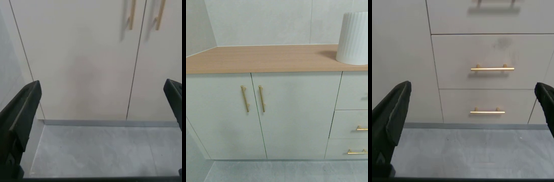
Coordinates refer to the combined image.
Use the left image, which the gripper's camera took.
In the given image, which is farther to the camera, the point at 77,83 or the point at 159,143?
the point at 159,143

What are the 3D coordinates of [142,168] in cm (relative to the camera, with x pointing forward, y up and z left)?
(74.2, -35.0, -23.5)

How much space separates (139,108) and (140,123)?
161mm

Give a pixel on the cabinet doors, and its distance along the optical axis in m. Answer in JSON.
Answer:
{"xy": [82, 55], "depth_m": 0.595}

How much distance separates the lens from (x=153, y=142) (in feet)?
2.754

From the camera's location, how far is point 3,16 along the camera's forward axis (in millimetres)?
493

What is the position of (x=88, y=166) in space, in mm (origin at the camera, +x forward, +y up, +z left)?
(750, -346, 11)

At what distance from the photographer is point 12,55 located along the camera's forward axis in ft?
1.808

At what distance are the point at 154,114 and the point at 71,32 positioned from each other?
55.5 cm

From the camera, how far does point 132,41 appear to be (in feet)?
1.846

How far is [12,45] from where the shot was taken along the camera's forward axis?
1.819ft

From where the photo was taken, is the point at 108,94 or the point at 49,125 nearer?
the point at 108,94

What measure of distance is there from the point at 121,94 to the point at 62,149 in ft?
1.311

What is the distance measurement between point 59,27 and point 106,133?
1.925 feet

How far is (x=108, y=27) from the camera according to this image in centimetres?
53.0

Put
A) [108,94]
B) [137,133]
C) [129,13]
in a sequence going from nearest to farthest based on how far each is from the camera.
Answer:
[129,13] < [108,94] < [137,133]

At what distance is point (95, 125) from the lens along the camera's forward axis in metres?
0.919

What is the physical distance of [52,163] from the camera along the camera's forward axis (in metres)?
0.763
